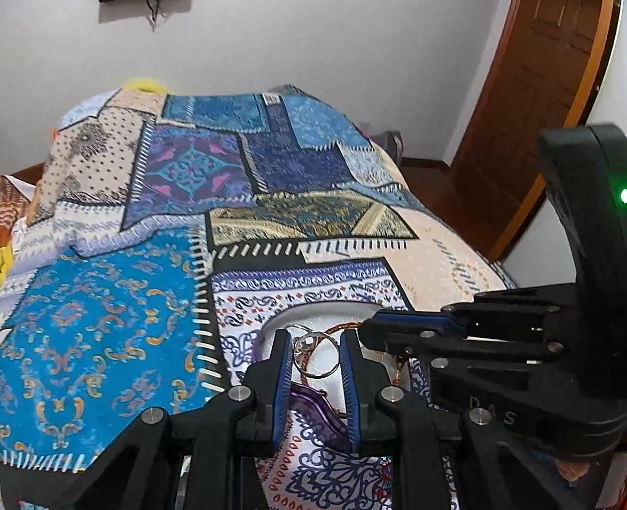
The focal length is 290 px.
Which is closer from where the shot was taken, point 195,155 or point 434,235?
point 434,235

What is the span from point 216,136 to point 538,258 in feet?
4.034

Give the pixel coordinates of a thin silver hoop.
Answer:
[325,375]

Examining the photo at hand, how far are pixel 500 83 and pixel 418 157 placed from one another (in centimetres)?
87.7

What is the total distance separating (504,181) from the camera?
1544 mm

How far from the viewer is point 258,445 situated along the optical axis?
0.204 feet

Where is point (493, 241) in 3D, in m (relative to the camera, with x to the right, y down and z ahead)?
(1.093, -0.091, 1.510)

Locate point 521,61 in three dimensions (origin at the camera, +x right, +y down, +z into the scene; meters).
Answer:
(1.326, -1.267, 1.173)

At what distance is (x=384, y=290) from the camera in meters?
0.257

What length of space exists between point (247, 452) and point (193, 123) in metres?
0.638

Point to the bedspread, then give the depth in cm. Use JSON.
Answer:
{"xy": [96, 335], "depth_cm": 16.4}

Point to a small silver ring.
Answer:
(305, 339)

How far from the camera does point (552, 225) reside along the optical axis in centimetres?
85.9

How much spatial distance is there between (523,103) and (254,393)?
2.054m

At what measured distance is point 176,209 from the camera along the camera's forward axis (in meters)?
0.349

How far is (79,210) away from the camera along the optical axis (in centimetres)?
31.0

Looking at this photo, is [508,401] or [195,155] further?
[195,155]

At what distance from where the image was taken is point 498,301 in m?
0.139

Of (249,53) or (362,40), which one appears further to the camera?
(362,40)

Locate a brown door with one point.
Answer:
(538, 81)

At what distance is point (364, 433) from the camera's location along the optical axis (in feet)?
0.214
